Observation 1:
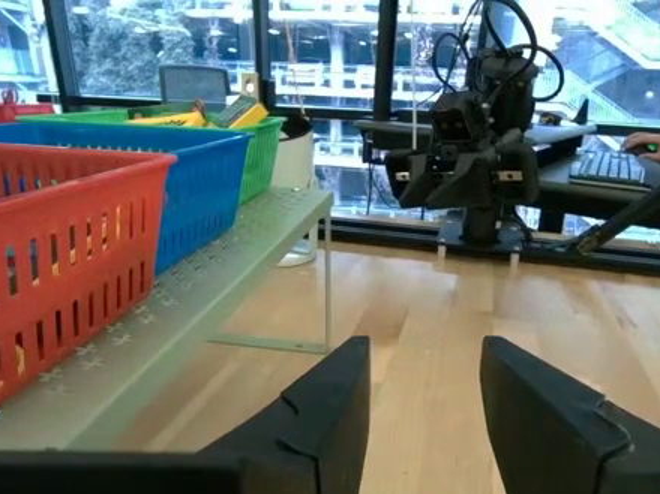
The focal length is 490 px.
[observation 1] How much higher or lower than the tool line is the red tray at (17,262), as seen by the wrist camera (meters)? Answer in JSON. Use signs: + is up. {"up_m": 0.013}
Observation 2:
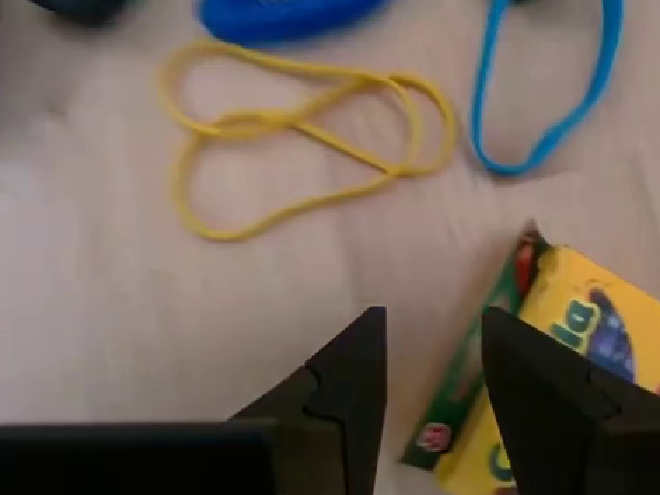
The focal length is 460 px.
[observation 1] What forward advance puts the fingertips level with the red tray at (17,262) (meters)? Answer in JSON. {"value_m": 0.030}
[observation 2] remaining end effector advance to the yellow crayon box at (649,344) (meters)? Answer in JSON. {"value_m": 0.008}
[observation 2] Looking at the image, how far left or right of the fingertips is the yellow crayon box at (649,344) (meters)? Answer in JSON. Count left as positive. {"left_m": -0.056}
